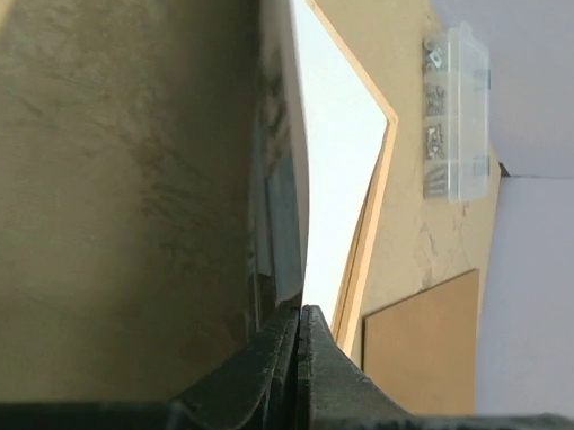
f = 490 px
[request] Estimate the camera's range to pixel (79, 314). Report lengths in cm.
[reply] Approximately 23.5 cm.
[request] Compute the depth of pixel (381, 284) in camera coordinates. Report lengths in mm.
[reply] It's 496 mm away.
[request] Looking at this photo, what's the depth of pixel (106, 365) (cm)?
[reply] Depth: 24.7 cm.
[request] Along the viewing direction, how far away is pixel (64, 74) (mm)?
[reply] Pixel (64, 74) sits about 229 mm away.
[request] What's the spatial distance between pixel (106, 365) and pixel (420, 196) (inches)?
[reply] Looks like 16.7 in.
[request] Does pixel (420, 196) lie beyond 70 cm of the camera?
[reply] nope
